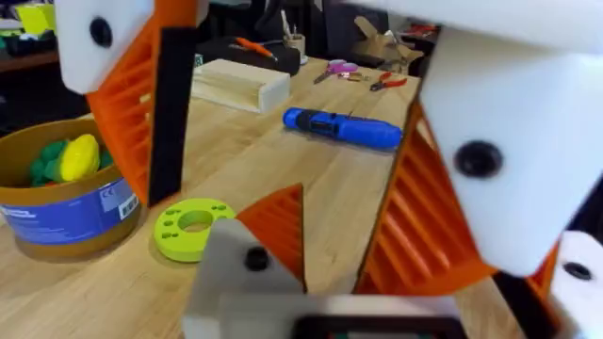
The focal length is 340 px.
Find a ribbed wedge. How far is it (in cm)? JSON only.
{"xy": [275, 231], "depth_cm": 14.0}
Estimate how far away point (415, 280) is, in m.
0.13
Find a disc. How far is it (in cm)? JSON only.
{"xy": [193, 226], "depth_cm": 39.6}
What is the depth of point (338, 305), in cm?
8.5
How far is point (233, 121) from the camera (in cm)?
63.9
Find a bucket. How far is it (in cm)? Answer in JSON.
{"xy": [57, 201], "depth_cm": 30.1}
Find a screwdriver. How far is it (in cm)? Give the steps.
Pixel: (344, 127)
Endpoints: (339, 142), (344, 114)
Apparent size = sqrt((344 - 339)**2 + (142 - 114)**2) = 28 px
True size ~ 4.8 cm
Distance = focal length * true size / apparent size = 340 * 4.8 / 28 = 58.3 cm
